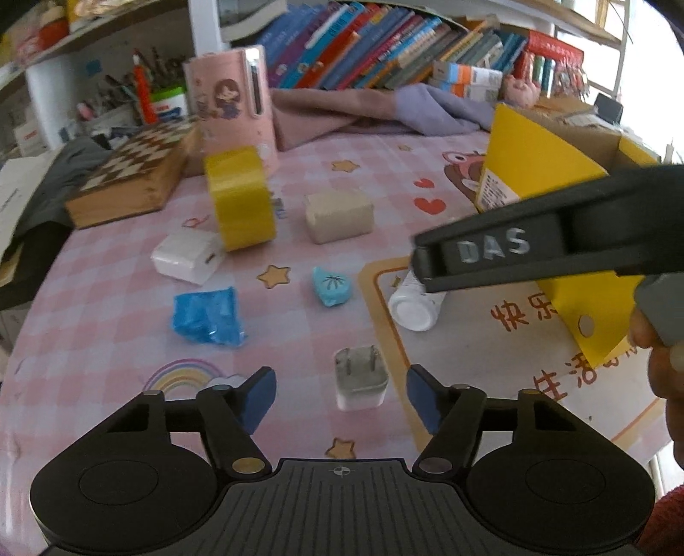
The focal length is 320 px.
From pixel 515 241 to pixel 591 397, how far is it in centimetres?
18.6

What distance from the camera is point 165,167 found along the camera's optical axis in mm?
325

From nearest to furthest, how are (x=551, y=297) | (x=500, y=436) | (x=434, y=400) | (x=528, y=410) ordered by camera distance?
(x=528, y=410) → (x=434, y=400) → (x=500, y=436) → (x=551, y=297)

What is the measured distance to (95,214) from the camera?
0.993ft

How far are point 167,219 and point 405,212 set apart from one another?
0.844 feet

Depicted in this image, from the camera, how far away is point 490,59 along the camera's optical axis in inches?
19.58

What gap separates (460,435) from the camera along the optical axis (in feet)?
0.23

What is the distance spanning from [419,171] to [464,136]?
19.5 centimetres

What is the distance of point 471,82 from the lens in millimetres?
487

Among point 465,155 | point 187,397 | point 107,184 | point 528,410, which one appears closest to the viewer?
point 528,410

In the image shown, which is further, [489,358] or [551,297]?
[551,297]

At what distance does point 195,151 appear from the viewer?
0.41 metres

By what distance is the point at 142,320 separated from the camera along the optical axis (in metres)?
0.22

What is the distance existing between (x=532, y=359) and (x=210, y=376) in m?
0.22

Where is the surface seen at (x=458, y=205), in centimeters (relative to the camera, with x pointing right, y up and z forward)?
(12.4, 9.6, 31.8)

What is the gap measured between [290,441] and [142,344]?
5.29 inches

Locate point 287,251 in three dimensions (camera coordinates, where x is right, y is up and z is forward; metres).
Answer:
(-0.047, 0.037, 0.267)

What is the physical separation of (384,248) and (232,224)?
4.97 inches

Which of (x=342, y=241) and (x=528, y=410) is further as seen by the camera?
(x=342, y=241)

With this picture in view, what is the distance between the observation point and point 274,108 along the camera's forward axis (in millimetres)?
406

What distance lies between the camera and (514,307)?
0.22 metres

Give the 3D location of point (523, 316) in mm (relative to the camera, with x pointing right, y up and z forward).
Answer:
(138, -16, 217)
